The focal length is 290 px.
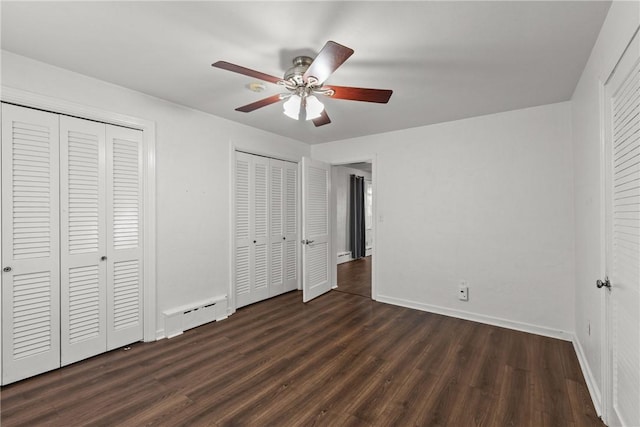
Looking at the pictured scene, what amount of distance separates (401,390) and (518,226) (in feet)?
7.14

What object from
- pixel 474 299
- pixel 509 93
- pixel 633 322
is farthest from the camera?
pixel 474 299

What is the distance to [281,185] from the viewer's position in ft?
14.0

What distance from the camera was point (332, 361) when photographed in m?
2.44

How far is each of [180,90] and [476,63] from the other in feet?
8.15

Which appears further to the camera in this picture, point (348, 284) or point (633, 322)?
point (348, 284)

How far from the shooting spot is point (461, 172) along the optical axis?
3.44 metres

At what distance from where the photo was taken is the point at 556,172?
9.48ft

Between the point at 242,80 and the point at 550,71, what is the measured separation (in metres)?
2.43

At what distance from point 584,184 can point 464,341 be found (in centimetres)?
171

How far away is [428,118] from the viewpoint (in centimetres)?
340

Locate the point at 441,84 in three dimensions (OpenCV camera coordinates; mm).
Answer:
(1045, -1110, 2494)

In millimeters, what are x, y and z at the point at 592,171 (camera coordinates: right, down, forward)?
(1891, -291, 2012)

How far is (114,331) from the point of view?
261cm

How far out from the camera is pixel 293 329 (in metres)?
3.08

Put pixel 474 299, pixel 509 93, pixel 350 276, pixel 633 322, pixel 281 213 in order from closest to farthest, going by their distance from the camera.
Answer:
pixel 633 322, pixel 509 93, pixel 474 299, pixel 281 213, pixel 350 276

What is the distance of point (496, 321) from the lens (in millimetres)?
3215

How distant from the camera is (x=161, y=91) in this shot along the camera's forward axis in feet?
8.80

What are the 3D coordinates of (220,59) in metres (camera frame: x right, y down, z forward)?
(-0.72, -1.11, 2.09)

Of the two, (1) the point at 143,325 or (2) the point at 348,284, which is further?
(2) the point at 348,284

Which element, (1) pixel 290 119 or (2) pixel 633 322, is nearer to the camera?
(2) pixel 633 322

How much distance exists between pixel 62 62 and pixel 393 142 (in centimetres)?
342

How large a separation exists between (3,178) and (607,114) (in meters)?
3.94
